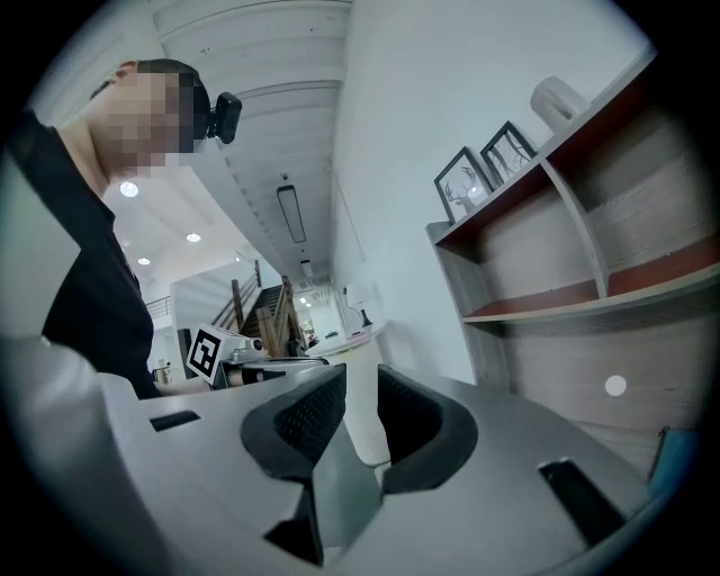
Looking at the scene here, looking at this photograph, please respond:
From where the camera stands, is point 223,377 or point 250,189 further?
point 250,189

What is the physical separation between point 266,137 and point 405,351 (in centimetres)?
219.1

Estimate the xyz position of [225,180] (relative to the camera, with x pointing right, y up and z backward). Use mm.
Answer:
(-1393, 1082, -1323)

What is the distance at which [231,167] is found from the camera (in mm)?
1289

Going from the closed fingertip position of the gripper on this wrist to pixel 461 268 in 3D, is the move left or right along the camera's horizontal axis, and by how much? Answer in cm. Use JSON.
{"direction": "right", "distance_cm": 28.5}

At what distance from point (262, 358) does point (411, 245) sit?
2.371 feet

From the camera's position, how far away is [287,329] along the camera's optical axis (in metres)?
3.444

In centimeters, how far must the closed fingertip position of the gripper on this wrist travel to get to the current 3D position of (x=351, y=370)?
76.3

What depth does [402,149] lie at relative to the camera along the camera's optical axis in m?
0.597

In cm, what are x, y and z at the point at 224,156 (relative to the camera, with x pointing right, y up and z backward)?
(-131.6, 124.3, -114.9)

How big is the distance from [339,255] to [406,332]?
1.944 meters

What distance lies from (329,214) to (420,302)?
241.3 centimetres

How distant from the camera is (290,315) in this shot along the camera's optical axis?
3.954 meters

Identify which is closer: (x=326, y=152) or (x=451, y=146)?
(x=451, y=146)

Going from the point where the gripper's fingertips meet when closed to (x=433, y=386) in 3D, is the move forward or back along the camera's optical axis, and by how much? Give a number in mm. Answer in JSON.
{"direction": "back", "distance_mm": 33}

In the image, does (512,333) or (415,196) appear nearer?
(512,333)

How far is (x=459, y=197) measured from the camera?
1.326 ft

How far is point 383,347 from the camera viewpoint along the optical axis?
160.5 cm

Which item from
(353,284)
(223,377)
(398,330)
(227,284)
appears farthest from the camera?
(227,284)

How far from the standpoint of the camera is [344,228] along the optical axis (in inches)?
76.22

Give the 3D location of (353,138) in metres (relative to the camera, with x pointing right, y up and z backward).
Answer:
(-0.046, 1.048, -1.000)

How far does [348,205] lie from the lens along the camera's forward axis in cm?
155.6

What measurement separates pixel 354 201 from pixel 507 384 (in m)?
1.477

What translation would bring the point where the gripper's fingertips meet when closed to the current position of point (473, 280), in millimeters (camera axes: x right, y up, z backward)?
(320, 65, -317)

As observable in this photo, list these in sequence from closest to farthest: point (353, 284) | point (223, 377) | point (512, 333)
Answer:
point (223, 377) → point (512, 333) → point (353, 284)

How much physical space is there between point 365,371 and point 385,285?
0.607 meters

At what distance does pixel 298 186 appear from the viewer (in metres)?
1.933
